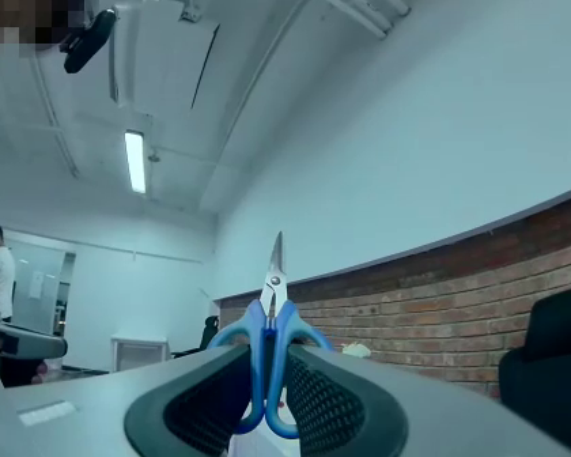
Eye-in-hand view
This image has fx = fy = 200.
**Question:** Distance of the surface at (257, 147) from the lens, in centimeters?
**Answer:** Looks like 247 centimeters.

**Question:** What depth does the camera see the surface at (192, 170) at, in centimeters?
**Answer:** Estimated at 287 centimeters.

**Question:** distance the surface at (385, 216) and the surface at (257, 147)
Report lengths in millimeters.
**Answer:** Best guess: 2001 millimeters.

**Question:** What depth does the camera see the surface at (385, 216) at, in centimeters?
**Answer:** Close to 90 centimeters.

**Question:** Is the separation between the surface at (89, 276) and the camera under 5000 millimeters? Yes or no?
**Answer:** Yes

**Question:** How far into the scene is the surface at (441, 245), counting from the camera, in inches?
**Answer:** Roughly 28 inches from the viewpoint.

